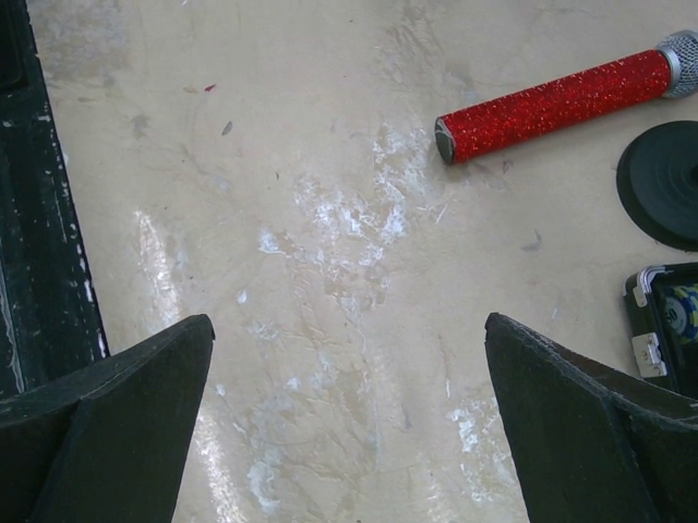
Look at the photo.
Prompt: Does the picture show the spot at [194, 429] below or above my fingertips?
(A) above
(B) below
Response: B

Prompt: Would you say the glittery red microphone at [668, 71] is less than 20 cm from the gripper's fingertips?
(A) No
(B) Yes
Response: A

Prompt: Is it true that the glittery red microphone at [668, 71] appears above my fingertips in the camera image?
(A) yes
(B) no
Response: A

